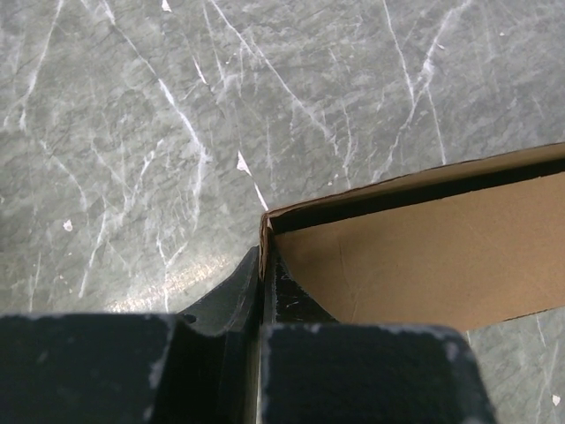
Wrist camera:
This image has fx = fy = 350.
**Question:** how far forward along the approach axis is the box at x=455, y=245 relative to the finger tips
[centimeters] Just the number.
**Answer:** 0.7

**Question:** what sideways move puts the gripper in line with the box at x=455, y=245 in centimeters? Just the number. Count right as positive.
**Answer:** 8.4

